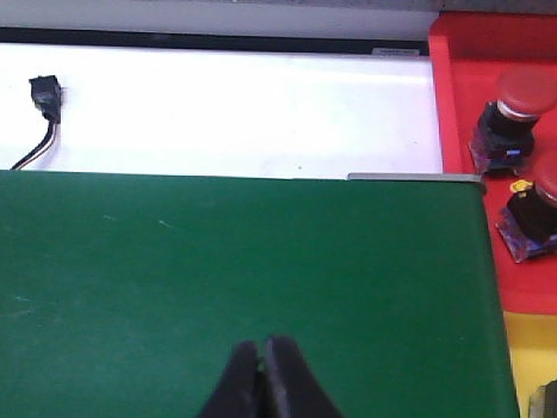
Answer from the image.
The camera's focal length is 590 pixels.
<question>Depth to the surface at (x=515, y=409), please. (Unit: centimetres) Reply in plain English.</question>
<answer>28 centimetres or so.</answer>
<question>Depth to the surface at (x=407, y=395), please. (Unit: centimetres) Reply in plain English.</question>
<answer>28 centimetres or so.</answer>
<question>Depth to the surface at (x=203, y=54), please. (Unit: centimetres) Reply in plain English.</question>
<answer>49 centimetres or so.</answer>
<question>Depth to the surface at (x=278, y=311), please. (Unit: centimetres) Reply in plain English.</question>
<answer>30 centimetres or so.</answer>
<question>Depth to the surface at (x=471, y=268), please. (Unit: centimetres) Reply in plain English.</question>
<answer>31 centimetres or so.</answer>
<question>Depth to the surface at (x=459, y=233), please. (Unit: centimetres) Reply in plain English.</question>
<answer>32 centimetres or so.</answer>
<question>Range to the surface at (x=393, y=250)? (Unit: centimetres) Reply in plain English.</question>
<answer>Depth: 32 centimetres.</answer>
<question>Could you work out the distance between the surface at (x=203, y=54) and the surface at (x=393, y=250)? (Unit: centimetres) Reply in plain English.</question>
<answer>Around 26 centimetres.</answer>
